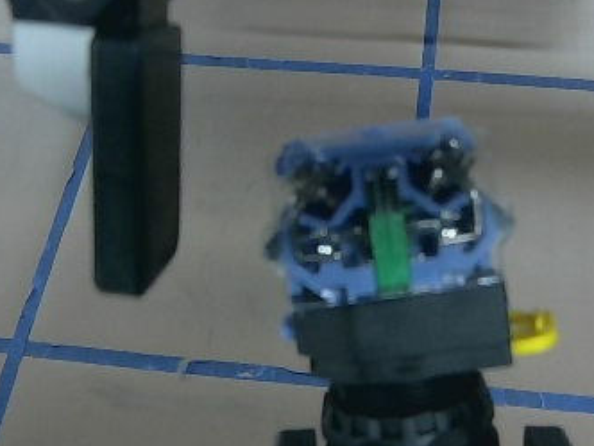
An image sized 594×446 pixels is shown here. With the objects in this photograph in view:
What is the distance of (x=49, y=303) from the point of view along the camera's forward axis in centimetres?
54.4

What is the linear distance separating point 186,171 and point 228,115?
0.053m

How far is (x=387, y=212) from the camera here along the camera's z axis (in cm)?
12.2

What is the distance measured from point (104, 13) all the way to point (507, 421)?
421 millimetres

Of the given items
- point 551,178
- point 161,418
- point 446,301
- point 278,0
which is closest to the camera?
point 446,301

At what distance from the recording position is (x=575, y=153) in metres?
0.560

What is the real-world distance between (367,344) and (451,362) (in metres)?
0.013

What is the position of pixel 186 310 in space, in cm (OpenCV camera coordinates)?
(-6.9, 5.5, 53.2)

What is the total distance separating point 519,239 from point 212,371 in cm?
21.2

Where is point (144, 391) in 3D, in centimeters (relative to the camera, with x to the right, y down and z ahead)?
(-9.1, 10.0, 50.9)

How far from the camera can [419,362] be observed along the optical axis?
0.410 ft

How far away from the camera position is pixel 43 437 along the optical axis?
502mm

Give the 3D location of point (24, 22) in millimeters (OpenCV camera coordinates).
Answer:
(-37, -27, 113)

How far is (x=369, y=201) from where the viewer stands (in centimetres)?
12.2

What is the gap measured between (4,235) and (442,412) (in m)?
0.494

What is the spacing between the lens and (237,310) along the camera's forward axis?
528 millimetres

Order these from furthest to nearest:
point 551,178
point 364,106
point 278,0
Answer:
1. point 278,0
2. point 364,106
3. point 551,178

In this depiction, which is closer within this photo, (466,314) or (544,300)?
(466,314)

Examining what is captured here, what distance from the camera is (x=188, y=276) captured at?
54.3 cm

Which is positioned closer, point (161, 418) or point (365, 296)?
point (365, 296)

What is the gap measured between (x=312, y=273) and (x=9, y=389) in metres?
0.441

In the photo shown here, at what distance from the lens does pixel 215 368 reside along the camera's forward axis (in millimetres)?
511

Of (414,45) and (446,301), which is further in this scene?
(414,45)
